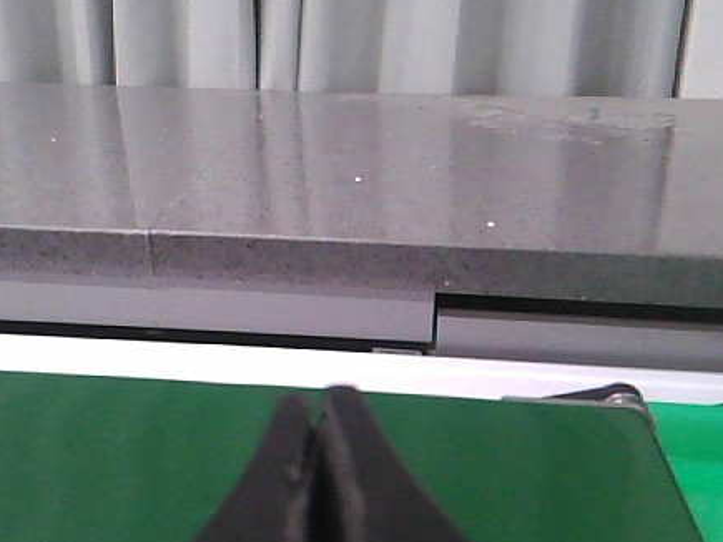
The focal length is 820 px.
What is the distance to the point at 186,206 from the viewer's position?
67.6 cm

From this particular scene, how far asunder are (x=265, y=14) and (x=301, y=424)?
1.152 meters

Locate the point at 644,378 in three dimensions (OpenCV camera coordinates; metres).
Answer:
(0.207, 0.078, 0.626)

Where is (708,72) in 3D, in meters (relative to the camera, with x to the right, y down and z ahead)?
(0.477, -0.275, 1.157)

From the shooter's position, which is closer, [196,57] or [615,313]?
[615,313]

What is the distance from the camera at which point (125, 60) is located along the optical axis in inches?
47.92

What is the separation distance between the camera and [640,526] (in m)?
0.369

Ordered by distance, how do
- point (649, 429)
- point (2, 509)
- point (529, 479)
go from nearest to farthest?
point (2, 509) < point (529, 479) < point (649, 429)

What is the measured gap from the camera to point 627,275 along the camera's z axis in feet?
1.969

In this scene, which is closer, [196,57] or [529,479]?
[529,479]

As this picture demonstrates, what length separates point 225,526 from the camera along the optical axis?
0.079m

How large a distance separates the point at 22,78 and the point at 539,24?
789 mm

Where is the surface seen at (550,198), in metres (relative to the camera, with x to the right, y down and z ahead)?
(0.162, -0.062, 0.713)

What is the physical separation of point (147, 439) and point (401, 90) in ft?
2.944

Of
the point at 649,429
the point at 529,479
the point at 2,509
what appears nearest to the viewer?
the point at 2,509

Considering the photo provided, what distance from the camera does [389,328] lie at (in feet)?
2.119

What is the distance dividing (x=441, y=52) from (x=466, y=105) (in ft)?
0.405

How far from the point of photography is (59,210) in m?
0.661

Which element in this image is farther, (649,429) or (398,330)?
(398,330)

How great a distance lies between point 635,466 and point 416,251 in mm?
243

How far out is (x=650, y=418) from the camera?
44.7cm

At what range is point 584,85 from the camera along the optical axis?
47.38 inches

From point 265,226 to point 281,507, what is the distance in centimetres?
55.6
